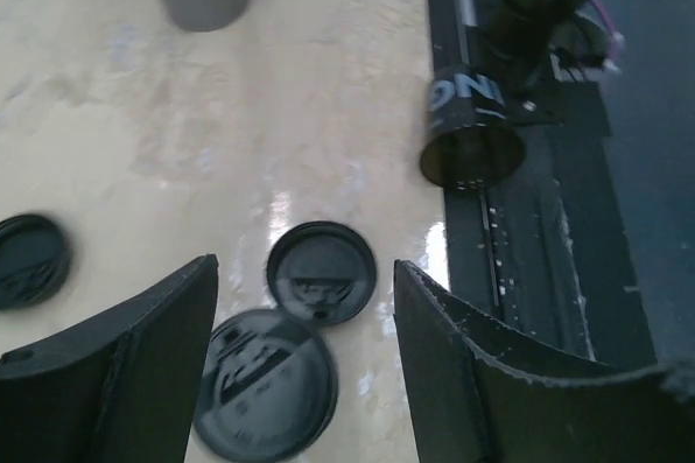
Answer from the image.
> How much do the fingers need to go left or right to get in line with the round black plastic lid at 265,385? Roughly is fine.
3 cm left.
> Guess how far the round black plastic lid at 265,385 is from the lens. Roughly is fine.
Approximately 26 cm.
